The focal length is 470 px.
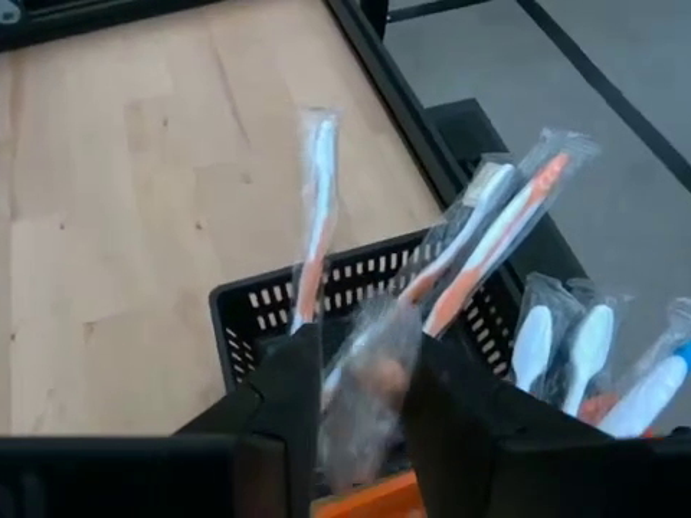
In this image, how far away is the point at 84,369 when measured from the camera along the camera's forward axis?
273mm

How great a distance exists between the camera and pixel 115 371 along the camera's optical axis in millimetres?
273

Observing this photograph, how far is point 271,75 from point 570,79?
157.1 centimetres

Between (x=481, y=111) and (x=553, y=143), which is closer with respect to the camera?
(x=553, y=143)

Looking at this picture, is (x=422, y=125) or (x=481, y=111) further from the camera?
(x=481, y=111)

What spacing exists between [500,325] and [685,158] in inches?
62.11

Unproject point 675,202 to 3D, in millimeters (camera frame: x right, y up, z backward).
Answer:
(939, 162, -1405)

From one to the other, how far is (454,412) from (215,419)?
0.117 ft

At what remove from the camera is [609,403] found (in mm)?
213

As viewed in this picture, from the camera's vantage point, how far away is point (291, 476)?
0.06 metres

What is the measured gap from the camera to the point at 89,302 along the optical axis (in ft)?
0.97

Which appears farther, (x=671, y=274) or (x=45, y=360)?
(x=671, y=274)

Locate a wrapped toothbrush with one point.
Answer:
(360, 382)

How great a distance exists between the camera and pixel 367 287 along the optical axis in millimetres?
280

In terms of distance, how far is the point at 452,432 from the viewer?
2.86 inches

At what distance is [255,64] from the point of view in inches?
16.21

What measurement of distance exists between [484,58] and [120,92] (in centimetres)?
159.2

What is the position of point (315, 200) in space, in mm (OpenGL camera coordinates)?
(-16, 31, -245)
